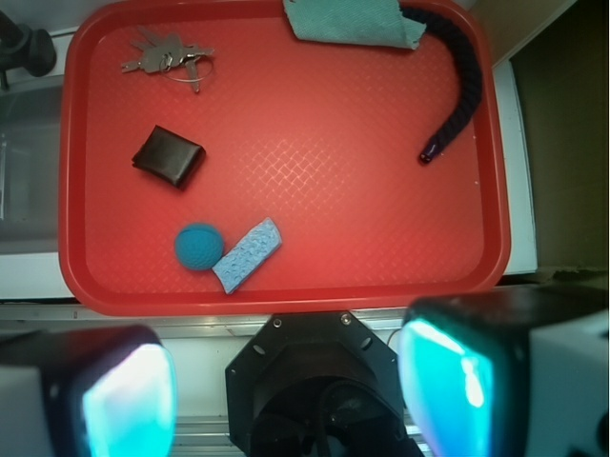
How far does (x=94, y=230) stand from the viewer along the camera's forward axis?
278 mm

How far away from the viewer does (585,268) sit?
9.55 inches

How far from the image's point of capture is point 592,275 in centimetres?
23.7

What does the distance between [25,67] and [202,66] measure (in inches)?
6.90

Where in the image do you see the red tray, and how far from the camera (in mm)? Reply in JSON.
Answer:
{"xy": [315, 162], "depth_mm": 286}

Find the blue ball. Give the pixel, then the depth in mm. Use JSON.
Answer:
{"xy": [199, 246], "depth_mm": 262}

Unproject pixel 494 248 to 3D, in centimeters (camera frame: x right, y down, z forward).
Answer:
(18.7, 1.4, 28.0)

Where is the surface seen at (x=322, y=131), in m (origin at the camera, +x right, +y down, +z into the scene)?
(0.030, -0.093, 0.288)

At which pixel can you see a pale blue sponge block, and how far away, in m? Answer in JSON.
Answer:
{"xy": [248, 253], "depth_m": 0.261}

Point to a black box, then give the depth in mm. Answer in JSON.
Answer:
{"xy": [169, 156], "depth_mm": 258}

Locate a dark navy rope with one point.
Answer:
(470, 90)

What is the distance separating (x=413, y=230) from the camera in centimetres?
28.6

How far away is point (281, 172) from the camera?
11.22 inches

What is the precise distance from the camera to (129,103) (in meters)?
0.284

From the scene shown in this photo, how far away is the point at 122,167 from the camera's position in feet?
0.921

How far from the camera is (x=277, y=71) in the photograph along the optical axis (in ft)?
0.948

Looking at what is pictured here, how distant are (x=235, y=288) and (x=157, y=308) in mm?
68

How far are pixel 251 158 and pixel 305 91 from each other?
3.18 inches

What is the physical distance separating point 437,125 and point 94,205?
0.327m

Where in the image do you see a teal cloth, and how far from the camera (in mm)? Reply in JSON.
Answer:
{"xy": [354, 21], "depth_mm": 277}
